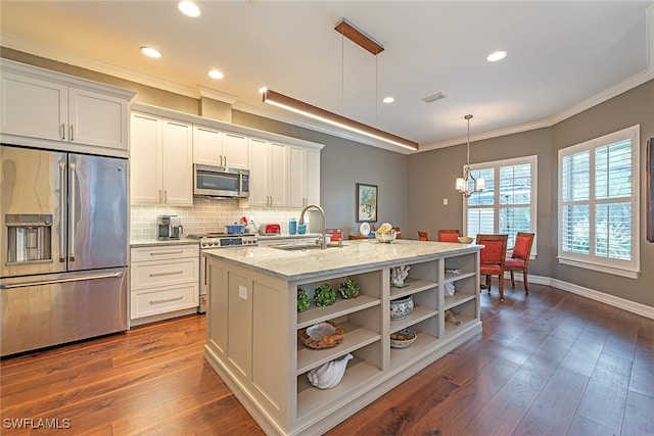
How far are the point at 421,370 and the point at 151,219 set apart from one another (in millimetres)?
3509

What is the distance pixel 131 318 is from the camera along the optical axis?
2.99 m

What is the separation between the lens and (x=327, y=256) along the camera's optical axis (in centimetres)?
202

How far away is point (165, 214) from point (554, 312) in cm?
512

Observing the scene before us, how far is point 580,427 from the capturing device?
5.25 feet

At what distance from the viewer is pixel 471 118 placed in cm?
491

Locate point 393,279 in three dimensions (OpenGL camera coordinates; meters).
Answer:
(0.56, -0.51, -2.34)

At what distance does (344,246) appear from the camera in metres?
2.70

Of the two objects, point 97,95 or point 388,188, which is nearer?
point 97,95

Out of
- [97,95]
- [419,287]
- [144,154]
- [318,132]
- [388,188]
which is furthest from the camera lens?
[388,188]

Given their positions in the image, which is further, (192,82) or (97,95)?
(192,82)

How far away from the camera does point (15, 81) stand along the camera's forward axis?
2.40 metres

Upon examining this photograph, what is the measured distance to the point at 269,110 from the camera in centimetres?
452

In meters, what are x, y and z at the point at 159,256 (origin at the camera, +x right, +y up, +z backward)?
(-1.89, -0.44, -3.17)

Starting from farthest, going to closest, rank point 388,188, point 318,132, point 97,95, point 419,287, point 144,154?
point 388,188 > point 318,132 > point 144,154 > point 97,95 > point 419,287

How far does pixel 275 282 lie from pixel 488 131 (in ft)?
19.0

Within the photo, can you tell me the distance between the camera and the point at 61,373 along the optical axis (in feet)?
7.07

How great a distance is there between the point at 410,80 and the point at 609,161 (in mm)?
3040

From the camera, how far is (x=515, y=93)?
3887mm

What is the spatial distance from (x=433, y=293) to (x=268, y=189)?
9.38ft

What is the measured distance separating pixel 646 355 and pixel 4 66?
19.6ft

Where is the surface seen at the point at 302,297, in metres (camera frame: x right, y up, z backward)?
(-0.15, -0.49, -1.71)

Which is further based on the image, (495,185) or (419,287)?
(495,185)
